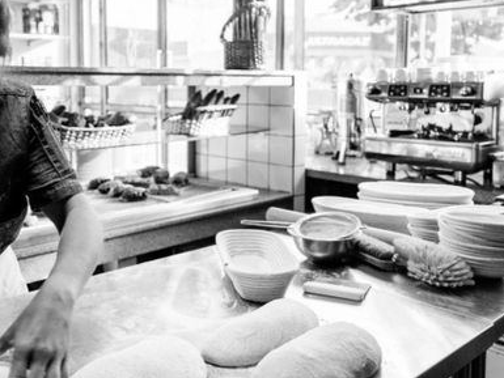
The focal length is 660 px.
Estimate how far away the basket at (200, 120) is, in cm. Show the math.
Opposite edges: (164, 123), (230, 119)
Actual size ≈ 34.1 cm
Size in pixels = sqrt((230 - 164)^2 + (123 - 119)^2) = 66 px
Depth = focal length * actual size / size in pixels = 660 * 34.1 / 66 = 341.0 cm
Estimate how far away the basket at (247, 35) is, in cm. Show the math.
Opposite edges: (250, 2), (243, 69)
Actual size ≈ 34.9 cm
Size in pixels = sqrt((250 - 243)^2 + (69 - 2)^2) = 67 px
Depth = focal length * actual size / size in pixels = 660 * 34.9 / 67 = 343.8 cm
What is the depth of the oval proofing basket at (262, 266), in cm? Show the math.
Opposite edges: (221, 261), (299, 262)
Actual size ≈ 19.8 cm
Size in pixels = sqrt((299 - 221)^2 + (262 - 261)^2) = 78 px
Depth = focal length * actual size / size in pixels = 660 * 19.8 / 78 = 167.5 cm
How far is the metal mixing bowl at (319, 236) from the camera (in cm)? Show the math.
Opposite edges: (288, 232), (362, 225)
Actual size ≈ 20.3 cm
Size in pixels = sqrt((362 - 288)^2 + (232 - 225)^2) = 74 px
Depth = focal length * actual size / size in pixels = 660 * 20.3 / 74 = 181.1 cm
